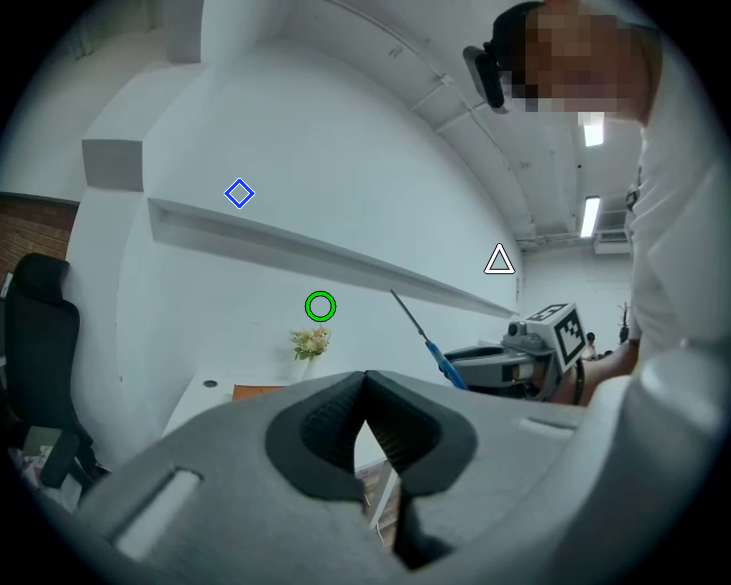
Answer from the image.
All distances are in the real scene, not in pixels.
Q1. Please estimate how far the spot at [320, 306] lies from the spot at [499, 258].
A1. About 286 cm.

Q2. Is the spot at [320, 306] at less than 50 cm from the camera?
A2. No.

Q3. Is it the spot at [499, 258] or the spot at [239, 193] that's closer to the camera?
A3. The spot at [239, 193].

